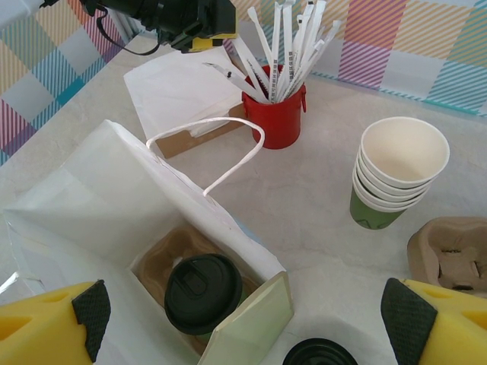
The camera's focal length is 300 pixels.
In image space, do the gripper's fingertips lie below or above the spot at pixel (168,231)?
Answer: Below.
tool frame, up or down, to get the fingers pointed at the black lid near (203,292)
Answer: down
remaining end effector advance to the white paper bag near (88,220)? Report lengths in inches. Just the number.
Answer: 7.8
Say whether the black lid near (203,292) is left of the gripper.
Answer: Yes.
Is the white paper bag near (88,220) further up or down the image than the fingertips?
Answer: Up.
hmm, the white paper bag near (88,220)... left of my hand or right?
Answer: left
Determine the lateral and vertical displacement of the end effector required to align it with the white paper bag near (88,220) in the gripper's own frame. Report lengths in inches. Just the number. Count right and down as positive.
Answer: [-6.4, 4.0]
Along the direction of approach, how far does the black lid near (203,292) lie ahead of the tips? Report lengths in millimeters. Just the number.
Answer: 158
